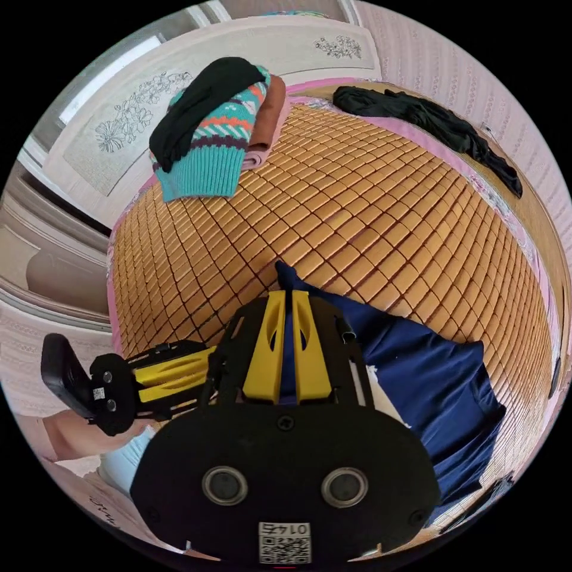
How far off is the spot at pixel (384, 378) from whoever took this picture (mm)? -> 137 millimeters
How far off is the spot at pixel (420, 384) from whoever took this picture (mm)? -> 124 millimeters
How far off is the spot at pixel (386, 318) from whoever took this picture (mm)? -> 148 millimeters
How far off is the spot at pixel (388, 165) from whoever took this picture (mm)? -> 204 millimeters
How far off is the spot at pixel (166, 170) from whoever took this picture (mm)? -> 223 millimeters
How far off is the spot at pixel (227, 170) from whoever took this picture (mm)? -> 220 millimeters
